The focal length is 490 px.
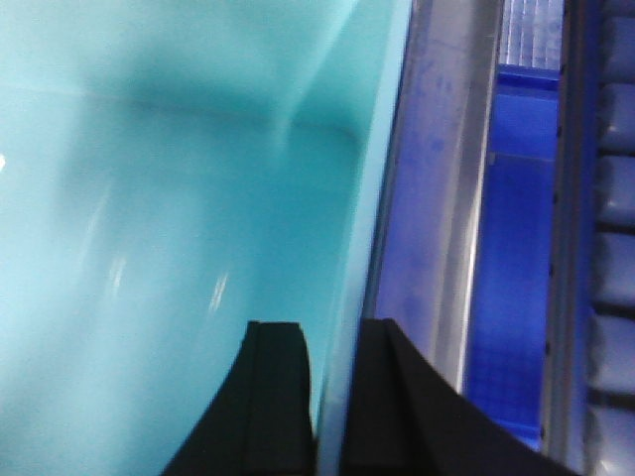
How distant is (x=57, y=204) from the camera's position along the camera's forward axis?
0.22 meters

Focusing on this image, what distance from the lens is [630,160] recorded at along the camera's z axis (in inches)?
7.82

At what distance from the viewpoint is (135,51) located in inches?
8.44

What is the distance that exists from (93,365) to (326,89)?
0.15 metres

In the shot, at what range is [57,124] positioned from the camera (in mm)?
231

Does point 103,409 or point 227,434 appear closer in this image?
point 227,434

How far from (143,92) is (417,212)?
0.13 m

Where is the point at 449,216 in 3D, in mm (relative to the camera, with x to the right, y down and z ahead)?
(58, -2, 215)

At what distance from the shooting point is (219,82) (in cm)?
21.6

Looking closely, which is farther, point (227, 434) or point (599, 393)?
point (599, 393)

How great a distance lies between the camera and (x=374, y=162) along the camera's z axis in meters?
0.14

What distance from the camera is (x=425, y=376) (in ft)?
0.31

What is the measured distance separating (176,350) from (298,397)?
0.12m

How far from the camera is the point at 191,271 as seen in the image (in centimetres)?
20.1

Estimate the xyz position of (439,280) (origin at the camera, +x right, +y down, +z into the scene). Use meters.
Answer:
(0.052, 0.025, 0.208)

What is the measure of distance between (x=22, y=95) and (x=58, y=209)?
64mm

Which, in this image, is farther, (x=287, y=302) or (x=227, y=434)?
(x=287, y=302)

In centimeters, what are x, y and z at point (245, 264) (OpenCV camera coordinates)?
(-3.0, 1.8, 20.6)

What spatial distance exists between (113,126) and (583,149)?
208 mm

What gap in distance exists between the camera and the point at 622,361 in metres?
0.18

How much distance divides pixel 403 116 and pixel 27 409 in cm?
20.6
